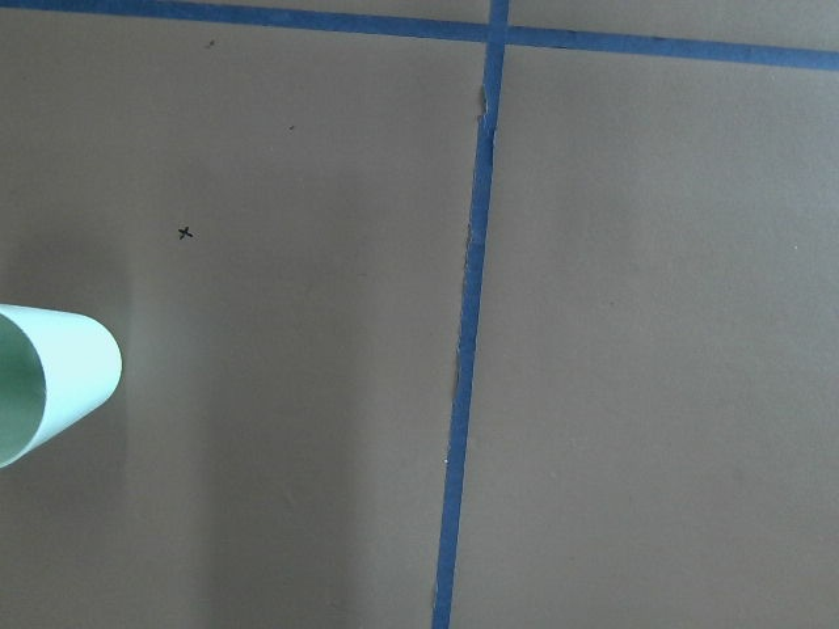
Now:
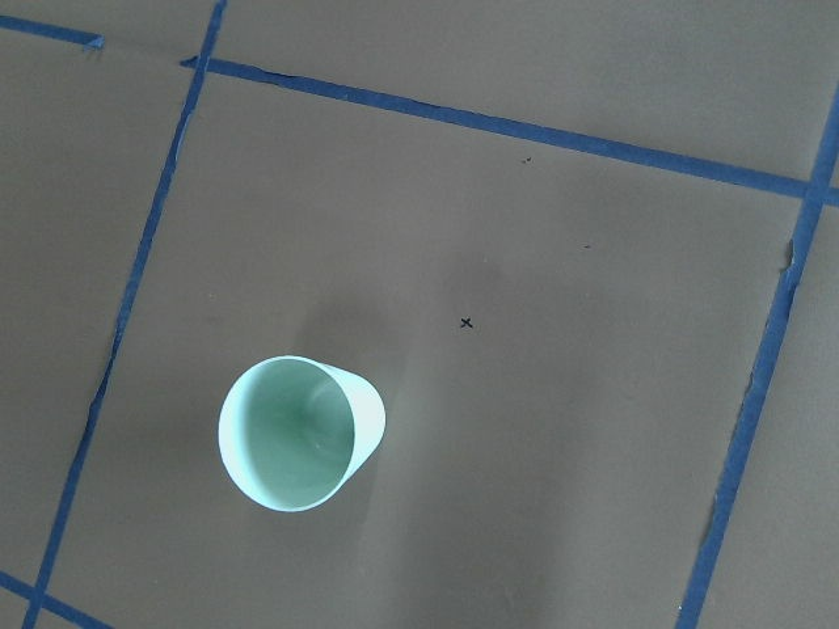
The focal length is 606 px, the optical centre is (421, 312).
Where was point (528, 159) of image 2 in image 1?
[212, 42]
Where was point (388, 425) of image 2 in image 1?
[126, 357]
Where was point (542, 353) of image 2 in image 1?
[269, 247]
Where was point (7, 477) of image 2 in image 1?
out of view
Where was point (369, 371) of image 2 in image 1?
[88, 305]
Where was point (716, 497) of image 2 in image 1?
[458, 350]
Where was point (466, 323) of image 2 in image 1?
[184, 233]
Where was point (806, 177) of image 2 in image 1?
[485, 19]
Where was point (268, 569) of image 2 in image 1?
[34, 540]
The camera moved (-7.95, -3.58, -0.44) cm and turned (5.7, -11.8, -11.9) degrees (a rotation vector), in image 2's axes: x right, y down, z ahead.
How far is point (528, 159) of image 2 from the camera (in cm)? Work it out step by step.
In image 1: (212, 42)
Lens distortion: small
With the camera's turn undone = (212, 42) rotated by (-5.7, 11.8, 11.9) degrees = (397, 98)
Disparity in x = 397 - 528 = -131 px
Pixels from centre = 397 - 421 = -24 px
Depth = (focal length × move right - pixels from centre × move ahead) / disparity = (606 × (-7.95) - (-24) × (-0.44)) / (-131) = (-4817.7 - 10.56) / (-131) = -4828.26 / (-131) = 36.9 cm
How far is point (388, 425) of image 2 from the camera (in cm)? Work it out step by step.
In image 1: (126, 357)
Lens distortion: small
With the camera's turn undone = (126, 357) rotated by (-5.7, 11.8, 11.9) degrees = (257, 367)
Disparity in x = 257 - 388 = -131 px
Pixels from centre = 257 - 421 = -164 px
Depth = (focal length × move right - pixels from centre × move ahead) / disparity = (606 × (-7.95) - (-164) × (-0.44)) / (-131) = (-4817.7 - 72.16) / (-131) = -4889.86 / (-131) = 37.3 cm
